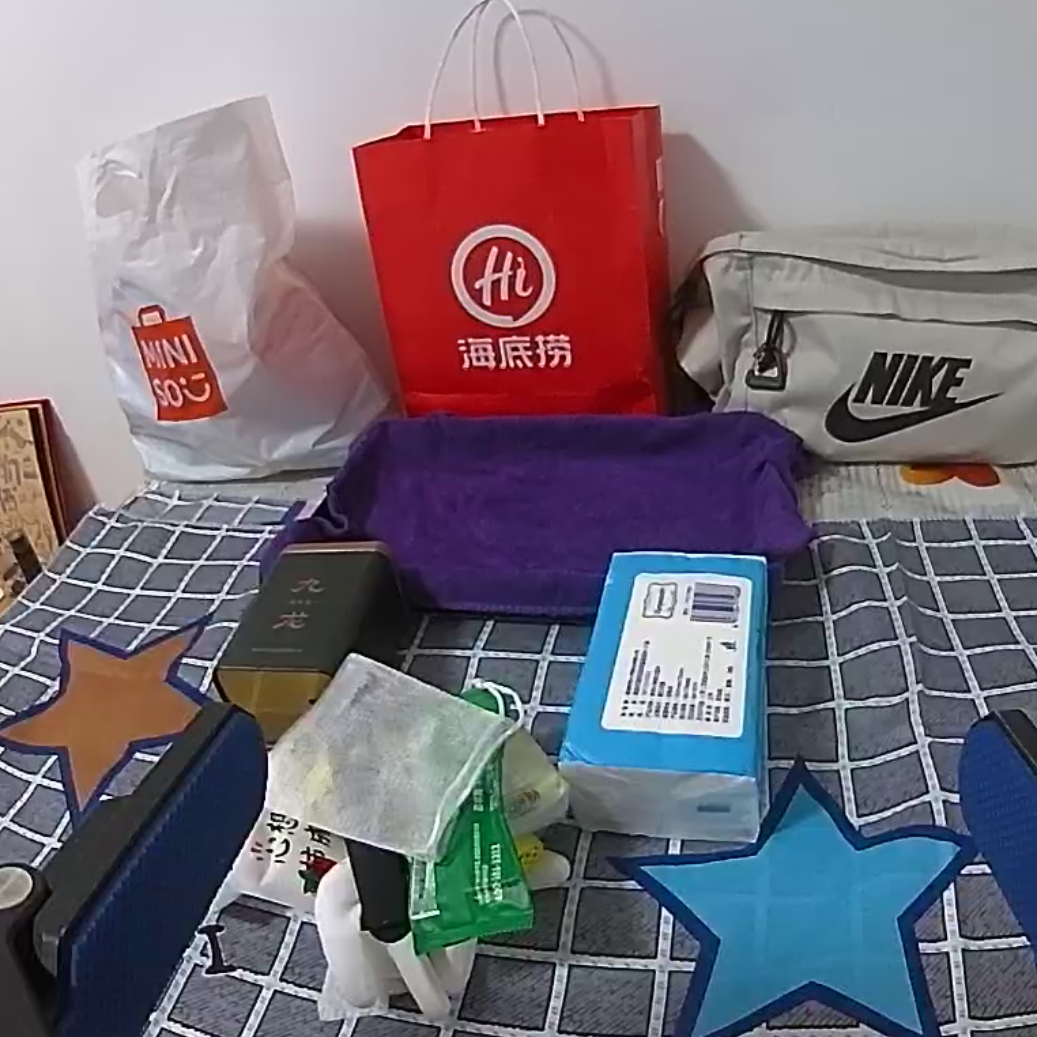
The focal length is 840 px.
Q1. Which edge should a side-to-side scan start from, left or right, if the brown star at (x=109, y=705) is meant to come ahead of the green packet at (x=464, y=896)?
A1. left

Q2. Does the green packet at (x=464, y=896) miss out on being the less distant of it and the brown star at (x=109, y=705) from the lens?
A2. no

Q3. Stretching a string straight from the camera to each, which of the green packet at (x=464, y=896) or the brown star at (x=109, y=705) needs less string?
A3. the green packet

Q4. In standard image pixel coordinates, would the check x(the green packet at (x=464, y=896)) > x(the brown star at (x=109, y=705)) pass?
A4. yes

